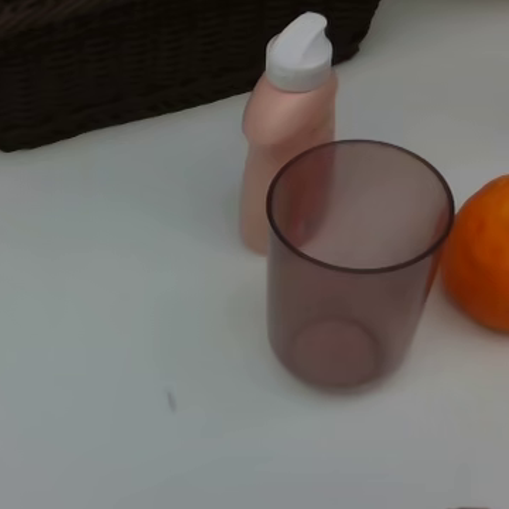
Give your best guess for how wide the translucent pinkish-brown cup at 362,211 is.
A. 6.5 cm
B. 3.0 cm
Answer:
A.
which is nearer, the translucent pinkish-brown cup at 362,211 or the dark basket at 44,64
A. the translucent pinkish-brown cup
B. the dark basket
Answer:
A.
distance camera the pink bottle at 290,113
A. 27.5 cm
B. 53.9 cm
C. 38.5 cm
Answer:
C.
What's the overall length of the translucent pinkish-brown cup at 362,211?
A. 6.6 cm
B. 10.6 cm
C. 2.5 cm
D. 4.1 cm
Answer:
B.
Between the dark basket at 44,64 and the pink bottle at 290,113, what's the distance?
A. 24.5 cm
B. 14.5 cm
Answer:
B.
